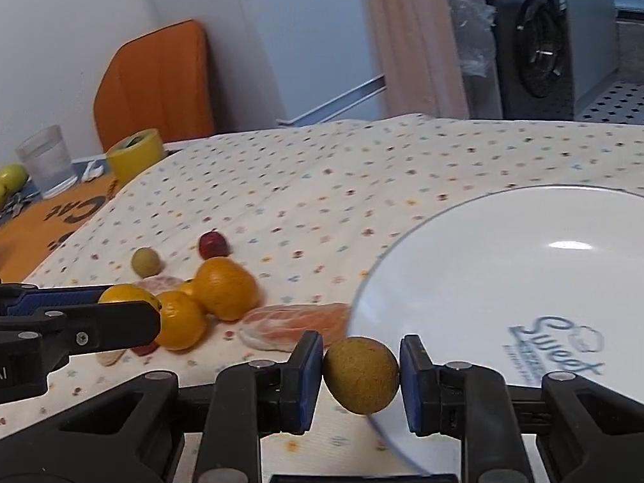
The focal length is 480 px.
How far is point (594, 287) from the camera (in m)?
0.25
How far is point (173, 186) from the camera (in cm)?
52.8
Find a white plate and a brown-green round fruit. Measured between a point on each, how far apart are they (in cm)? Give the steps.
White plate: pixel (611, 287), depth ≈ 24.0 cm
Brown-green round fruit: pixel (359, 368), depth ≈ 12.4 cm
Offset across the image ≈ 14.0 cm
Depth offset = 24.0 − 12.4 = 11.6 cm
Straight-line distance = √(offset across the image² + depth offset²) = √(14.0² + 11.6²) = 18.2 cm
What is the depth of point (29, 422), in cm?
25.4
